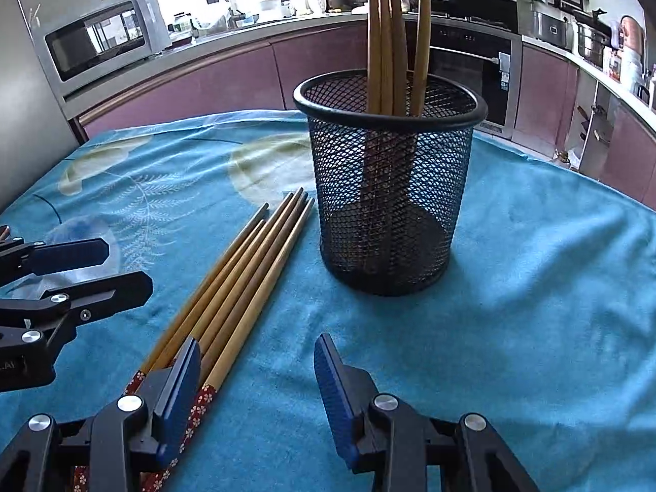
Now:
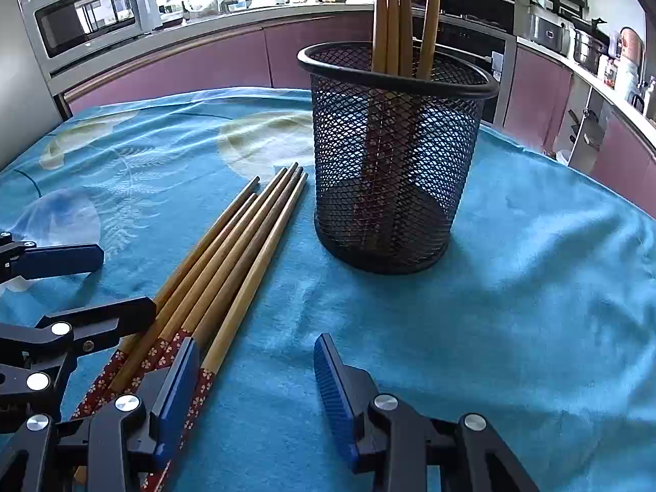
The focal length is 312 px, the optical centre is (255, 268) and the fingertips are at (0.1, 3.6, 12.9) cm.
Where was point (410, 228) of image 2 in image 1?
[408, 249]
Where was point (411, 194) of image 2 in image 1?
[407, 216]
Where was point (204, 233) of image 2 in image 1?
[216, 260]
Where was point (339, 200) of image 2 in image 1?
[340, 224]
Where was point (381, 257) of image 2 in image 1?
[382, 280]
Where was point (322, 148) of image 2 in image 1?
[322, 175]
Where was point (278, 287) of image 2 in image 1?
[285, 312]
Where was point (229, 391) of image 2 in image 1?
[237, 407]
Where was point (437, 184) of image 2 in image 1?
[434, 204]
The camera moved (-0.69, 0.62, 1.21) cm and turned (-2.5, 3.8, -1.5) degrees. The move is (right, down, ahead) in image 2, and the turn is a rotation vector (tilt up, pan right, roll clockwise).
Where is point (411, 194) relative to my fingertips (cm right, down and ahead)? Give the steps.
Same point in image 1: (407, 216)
Lens distortion: too large to triangulate
Depth by eye ≈ 11.5 cm
Right of the camera ≈ 6.4 cm
Down from the camera ≈ -3.1 cm
From the fingertips = (right, down, depth) - fingertips = (6.4, -3.1, 11.5) - (0.1, 3.6, 12.9) = (6.3, -6.7, -1.4) cm
Between the fingers? no
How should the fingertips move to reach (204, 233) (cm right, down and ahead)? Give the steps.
Same point in image 1: (216, 260)
Lens distortion: small
Without the rotation = (216, 260) rotated by (2.5, -3.8, 1.5) degrees = (195, 245)
Shift in y = 245 - 233 = 12 px
Pixels from centre = 245 - 268 = -23 px
Depth = (focal length · move down - pixels from centre · move ahead) / shift = (312 · 0.62 - (-23) · 1.21) / 12 = (193.44 - (-27.83)) / 12 = 221.27 / 12 = 18.4 cm
Right of the camera = (x - centre x) · depth / focal length = (204 - 255) · 18.4 / 312 = -3.0 cm
Down from the camera = (y - centre y) · depth / focal length = (233 - 268) · 18.4 / 312 = -2.1 cm
From the fingertips = (right, down, depth) - fingertips = (-3.0, -2.1, 18.4) - (0.1, 3.6, 12.9) = (-3.1, -5.7, 5.5) cm
Between the fingers? no
